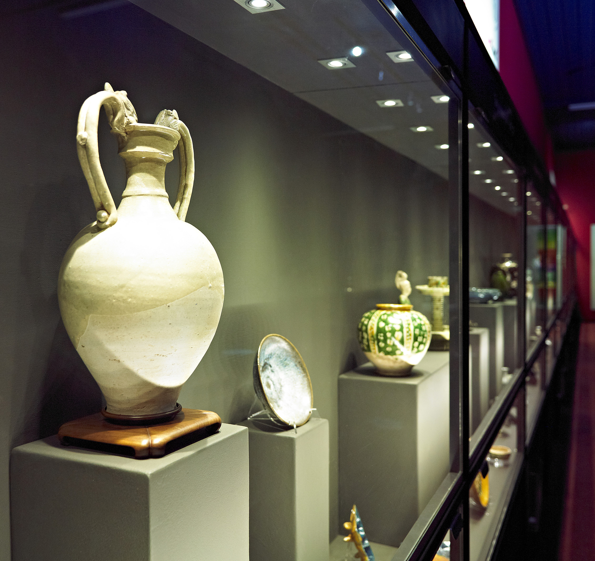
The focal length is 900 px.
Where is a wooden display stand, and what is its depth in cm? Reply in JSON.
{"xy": [140, 434], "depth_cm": 129.5}
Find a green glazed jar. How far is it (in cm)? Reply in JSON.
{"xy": [394, 338], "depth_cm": 220.5}
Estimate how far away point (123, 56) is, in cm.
147.4
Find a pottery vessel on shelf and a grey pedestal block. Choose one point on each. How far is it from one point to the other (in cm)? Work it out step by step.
Pottery vessel on shelf: at (138, 267), depth: about 125.0 cm
Grey pedestal block: at (392, 444), depth: about 205.7 cm
Gap across the image: about 59.1 cm
Depth gap = 205.7 - 125.0 = 80.7 cm
Straight-line distance = sqrt(gap across the image^2 + depth gap^2) = sqrt(59.1^2 + 80.7^2) = 100.0 cm
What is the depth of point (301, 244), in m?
1.978
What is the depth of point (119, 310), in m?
1.252
